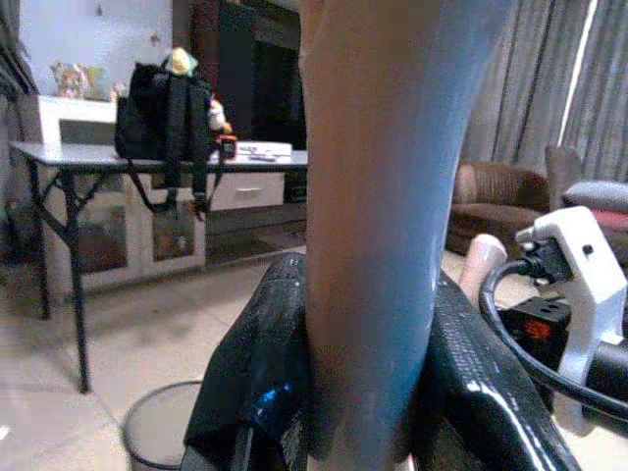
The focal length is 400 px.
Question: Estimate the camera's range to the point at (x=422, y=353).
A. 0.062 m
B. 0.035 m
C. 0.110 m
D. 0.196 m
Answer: A. 0.062 m

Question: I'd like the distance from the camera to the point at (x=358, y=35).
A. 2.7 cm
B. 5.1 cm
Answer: B. 5.1 cm

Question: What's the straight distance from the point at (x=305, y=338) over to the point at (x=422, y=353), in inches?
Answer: 0.7 in

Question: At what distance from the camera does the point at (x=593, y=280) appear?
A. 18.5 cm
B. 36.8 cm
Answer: A. 18.5 cm

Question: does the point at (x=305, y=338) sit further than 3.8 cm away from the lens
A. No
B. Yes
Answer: B. Yes

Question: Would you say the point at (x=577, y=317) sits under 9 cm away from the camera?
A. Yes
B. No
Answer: B. No

